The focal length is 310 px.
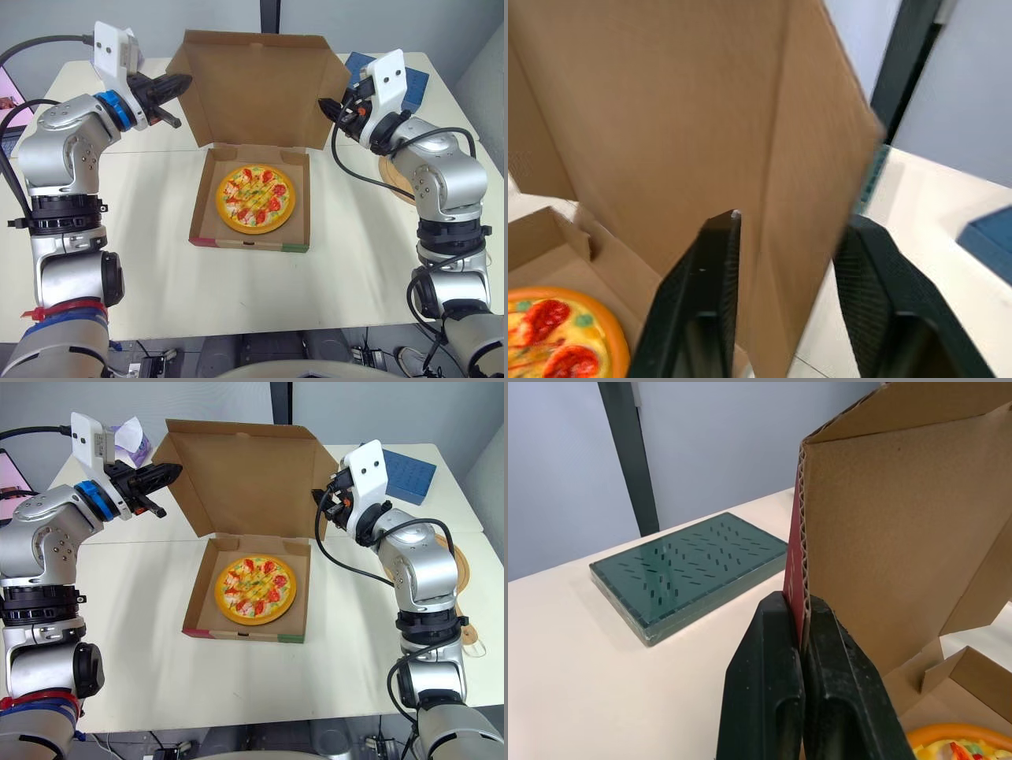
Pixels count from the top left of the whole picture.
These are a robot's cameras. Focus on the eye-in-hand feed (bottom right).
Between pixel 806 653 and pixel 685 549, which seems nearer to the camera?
pixel 806 653

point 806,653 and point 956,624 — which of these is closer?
point 806,653

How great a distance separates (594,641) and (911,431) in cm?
35.8

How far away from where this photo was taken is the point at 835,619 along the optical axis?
7.4 cm

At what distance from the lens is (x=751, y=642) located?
0.227 ft

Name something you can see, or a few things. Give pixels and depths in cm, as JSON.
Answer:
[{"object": "dark perforated slab", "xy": [690, 571], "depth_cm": 40.3}]

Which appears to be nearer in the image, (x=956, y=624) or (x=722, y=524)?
(x=956, y=624)

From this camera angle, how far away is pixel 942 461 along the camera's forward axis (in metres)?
0.154

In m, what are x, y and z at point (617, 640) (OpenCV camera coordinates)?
(-0.163, 0.075, 0.347)

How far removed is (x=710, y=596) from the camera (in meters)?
0.369

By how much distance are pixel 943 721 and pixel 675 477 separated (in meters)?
0.738

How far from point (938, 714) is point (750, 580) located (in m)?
0.248

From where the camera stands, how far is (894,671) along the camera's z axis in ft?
0.908

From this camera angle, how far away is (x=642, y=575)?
0.397m

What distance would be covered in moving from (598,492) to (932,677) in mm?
685

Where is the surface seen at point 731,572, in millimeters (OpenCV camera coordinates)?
(-42, -2, 402)

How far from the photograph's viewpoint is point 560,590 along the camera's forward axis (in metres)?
0.416

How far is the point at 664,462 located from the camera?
0.746m
